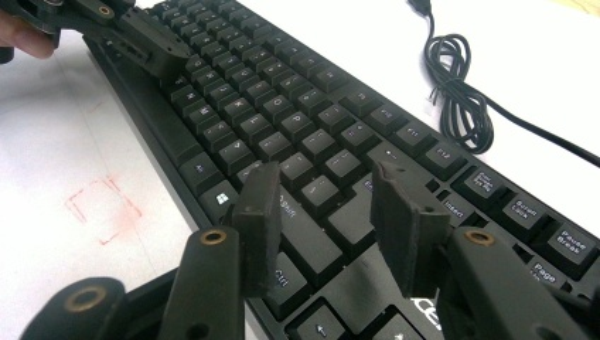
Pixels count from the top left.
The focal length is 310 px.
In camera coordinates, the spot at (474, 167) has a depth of 14.6cm.
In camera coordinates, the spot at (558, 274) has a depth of 11.6cm.
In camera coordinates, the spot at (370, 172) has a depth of 15.2cm.
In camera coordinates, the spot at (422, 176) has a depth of 14.6cm.
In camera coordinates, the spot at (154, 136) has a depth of 18.1cm.
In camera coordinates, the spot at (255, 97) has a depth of 18.6cm.
